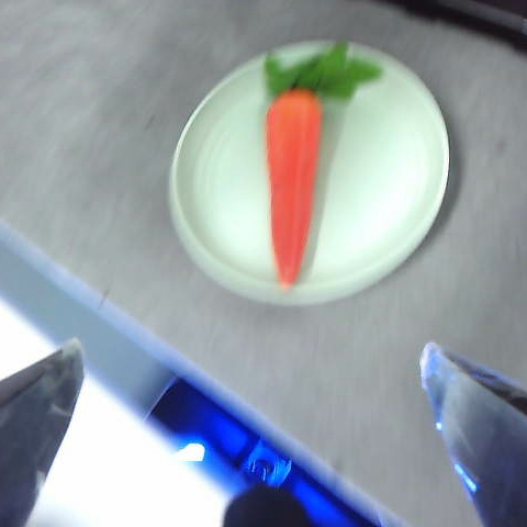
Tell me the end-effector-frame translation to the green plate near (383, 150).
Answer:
Right by 0.095 m, up by 0.016 m and forward by 0.259 m
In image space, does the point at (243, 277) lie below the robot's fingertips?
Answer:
No
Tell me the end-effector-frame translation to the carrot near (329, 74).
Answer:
Right by 0.057 m, up by 0.069 m and forward by 0.295 m
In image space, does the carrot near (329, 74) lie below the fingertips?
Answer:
No
